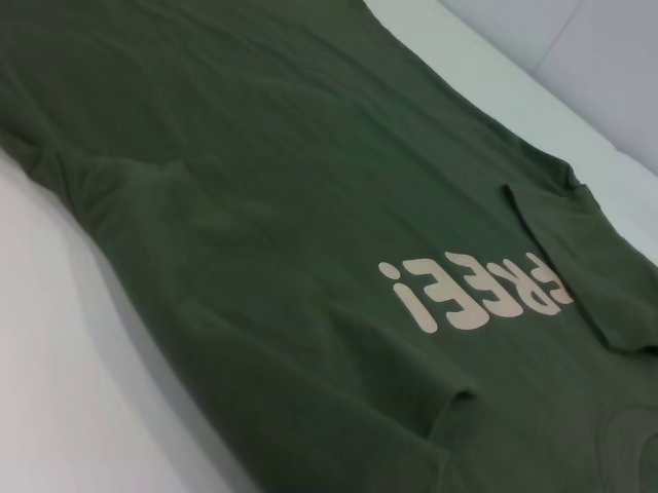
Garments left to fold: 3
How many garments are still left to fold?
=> There are 3 garments left to fold.
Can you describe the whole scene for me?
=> A dark green garment lies spread out and somewhat rumpled on a white surface. It has pale, rounded lettering that appears upside down from this viewpoint, and part of the fabric is folded over near the right side. A pale background with a thin seam shows in the upper right corner.
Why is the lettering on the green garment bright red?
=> It isn't red; it's a pale cream colour.
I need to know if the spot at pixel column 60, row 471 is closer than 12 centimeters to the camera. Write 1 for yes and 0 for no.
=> 0
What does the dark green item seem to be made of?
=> Soft fabric, possibly cotton.
